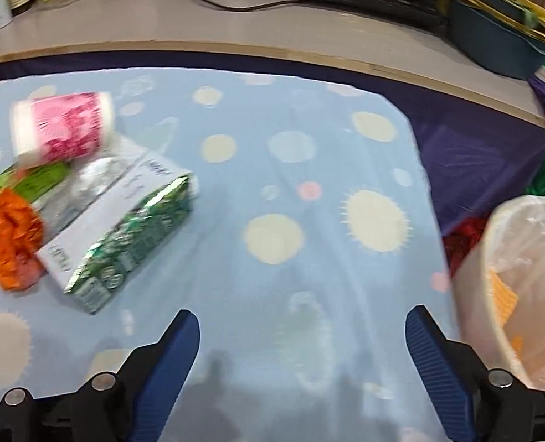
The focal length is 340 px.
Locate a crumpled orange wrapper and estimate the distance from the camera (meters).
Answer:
(11, 248), 0.194 meters

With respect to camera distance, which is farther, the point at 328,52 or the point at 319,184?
the point at 328,52

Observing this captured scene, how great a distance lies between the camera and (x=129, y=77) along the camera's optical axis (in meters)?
0.39

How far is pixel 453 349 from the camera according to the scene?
0.263 ft

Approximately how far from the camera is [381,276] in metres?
0.25

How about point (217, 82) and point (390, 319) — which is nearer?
point (390, 319)

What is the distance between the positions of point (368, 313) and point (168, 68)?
38.0 centimetres

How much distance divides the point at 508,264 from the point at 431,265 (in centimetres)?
18.7

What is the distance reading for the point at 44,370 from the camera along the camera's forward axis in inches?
7.23

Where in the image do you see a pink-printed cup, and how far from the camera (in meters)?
(64, 135), 0.215 meters

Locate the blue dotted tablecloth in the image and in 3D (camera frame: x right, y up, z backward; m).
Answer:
[299, 171], at (0.025, 0.045, -0.306)

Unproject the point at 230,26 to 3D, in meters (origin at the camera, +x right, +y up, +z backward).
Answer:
(-0.067, 0.286, -0.444)

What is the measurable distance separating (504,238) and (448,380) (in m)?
0.33

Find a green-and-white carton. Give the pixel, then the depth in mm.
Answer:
(122,243), 210 mm

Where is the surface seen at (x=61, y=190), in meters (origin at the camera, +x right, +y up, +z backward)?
(-0.179, 0.026, -0.247)

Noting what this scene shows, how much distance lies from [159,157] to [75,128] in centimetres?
7.2

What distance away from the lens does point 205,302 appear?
23.1cm

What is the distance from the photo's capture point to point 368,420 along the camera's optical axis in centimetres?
18.9

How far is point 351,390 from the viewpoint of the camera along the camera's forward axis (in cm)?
20.1

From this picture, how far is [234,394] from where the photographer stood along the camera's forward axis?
194mm

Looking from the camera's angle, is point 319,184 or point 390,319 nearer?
point 390,319
